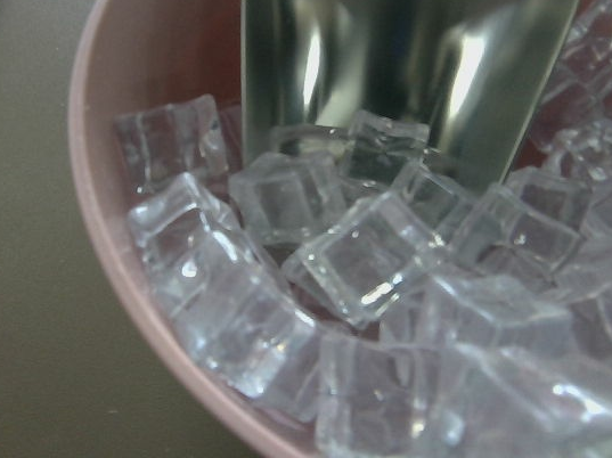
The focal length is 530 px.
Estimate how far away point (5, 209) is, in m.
0.220
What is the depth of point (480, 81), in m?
0.162
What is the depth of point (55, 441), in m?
0.182
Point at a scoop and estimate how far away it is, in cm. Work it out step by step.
Location: (411, 16)
Edge pixels: (243, 51), (559, 51)
Size in pixels = 559 − 243 = 316 px
Actual size ≈ 9.3 cm
Depth = focal length × actual size / size in pixels = 530 × 9.3 / 316 = 15.6 cm
